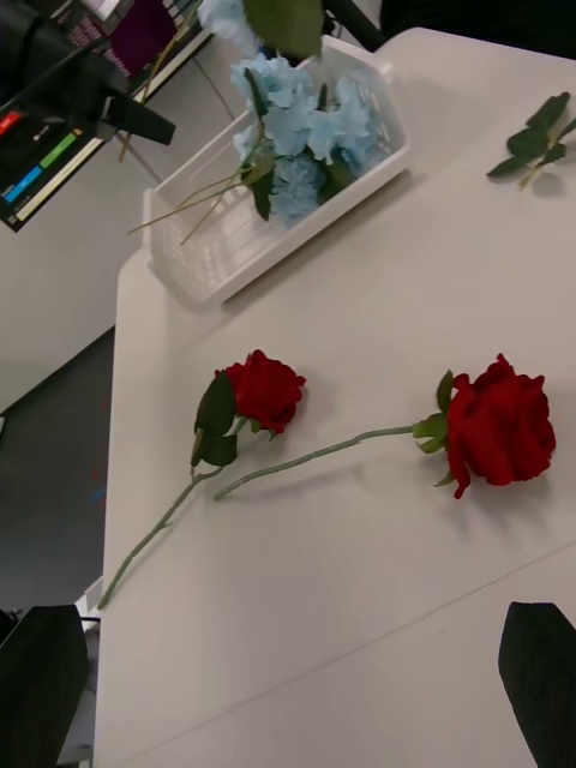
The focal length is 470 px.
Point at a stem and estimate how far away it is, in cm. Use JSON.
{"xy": [395, 430], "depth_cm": 35.7}
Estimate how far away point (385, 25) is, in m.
1.245
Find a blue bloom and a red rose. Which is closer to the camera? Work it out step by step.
Blue bloom: at (294, 190), depth ≈ 63.4 cm
Red rose: at (501, 425), depth ≈ 27.8 cm
Compare the depths: 27.8 < 63.4
Answer: red rose
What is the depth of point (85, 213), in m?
2.270
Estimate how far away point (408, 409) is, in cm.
39.4
